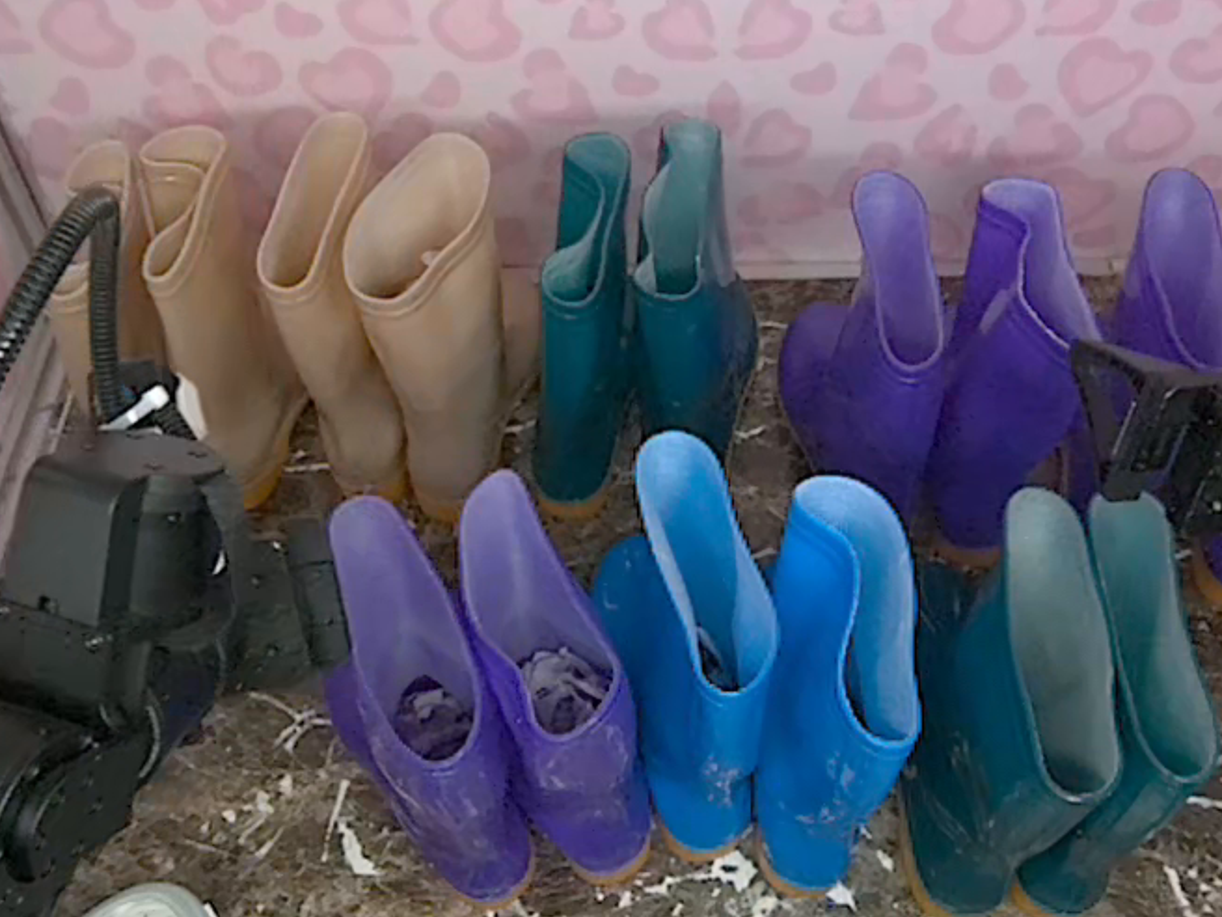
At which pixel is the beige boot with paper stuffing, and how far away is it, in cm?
(420, 237), 94.2 cm
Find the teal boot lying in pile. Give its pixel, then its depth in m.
(697, 334), 0.873 m
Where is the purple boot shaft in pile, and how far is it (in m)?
(1025, 317), 0.841 m
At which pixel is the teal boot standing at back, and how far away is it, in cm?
(582, 364), 90.8 cm
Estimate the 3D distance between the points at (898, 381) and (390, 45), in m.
0.52
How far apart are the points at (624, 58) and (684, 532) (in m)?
0.46
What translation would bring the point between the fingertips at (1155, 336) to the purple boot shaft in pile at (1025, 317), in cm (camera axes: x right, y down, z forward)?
-1.4, -1.9, 17.9
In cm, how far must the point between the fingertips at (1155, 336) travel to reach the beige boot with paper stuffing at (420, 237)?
49.1
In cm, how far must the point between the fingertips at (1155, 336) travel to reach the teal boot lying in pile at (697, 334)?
29.8
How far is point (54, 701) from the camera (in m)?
0.47
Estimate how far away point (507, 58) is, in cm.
110.7
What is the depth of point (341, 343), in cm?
92.4
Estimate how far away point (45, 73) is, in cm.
111.0
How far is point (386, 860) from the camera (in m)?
0.90
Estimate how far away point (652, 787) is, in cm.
87.0
